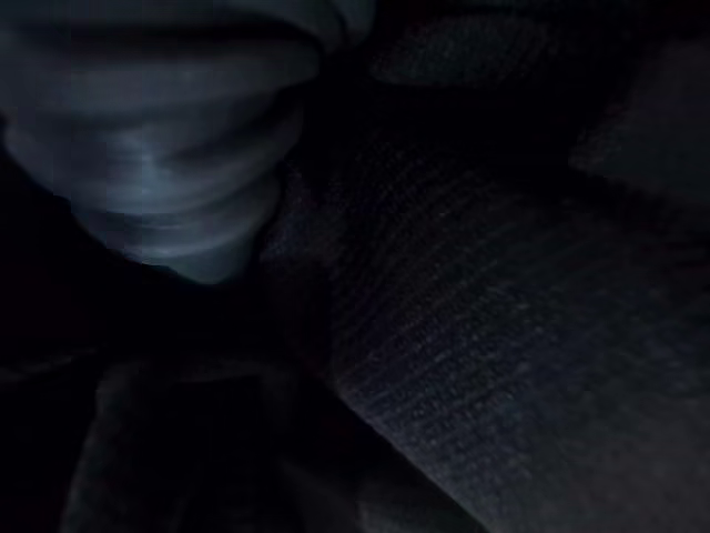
What's the length of the vector from the point at (656, 71) to the point at (600, 235) (centimeters)?
3.8 cm
What distance separates the point at (606, 393) from the camera (centimeters)?
4.8 cm
What's the z-distance of the point at (519, 481) from the camera (centimeters)?
6.3 cm
what is distance of the point at (600, 235) to the camera
Measure in centimeters.
6.0 cm
Check whether the distance from the camera to the point at (656, 71) exceeds 20 cm. Reply YES or NO.
NO
Tell me the distance from the viewpoint to the point at (547, 227). Measure in centimeters.
6.2 cm
Please compute the straight-line distance between the point at (547, 227) and the point at (478, 284). Measure in centimeters.
1.5 cm
